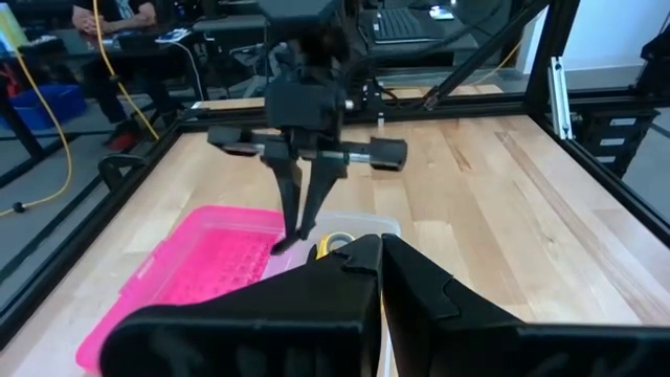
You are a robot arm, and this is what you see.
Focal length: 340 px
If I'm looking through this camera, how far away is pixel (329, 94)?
Roughly 259mm
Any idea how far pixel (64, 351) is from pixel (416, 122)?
Roughly 630mm
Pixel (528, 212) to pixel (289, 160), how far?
Roughly 334mm
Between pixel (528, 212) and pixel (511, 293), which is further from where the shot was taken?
Pixel (528, 212)
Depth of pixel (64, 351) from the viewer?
Roughly 328mm
